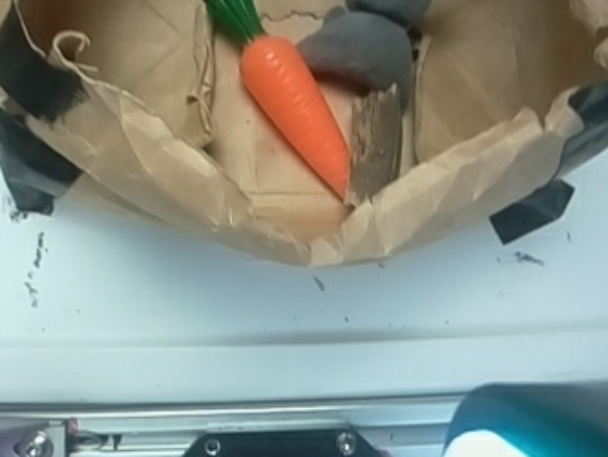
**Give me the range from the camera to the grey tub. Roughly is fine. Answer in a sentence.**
I don't see any grey tub in this image.

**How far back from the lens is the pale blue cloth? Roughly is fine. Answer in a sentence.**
I don't see the pale blue cloth anywhere in the frame.

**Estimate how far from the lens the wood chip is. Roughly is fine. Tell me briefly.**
Looks like 29cm.

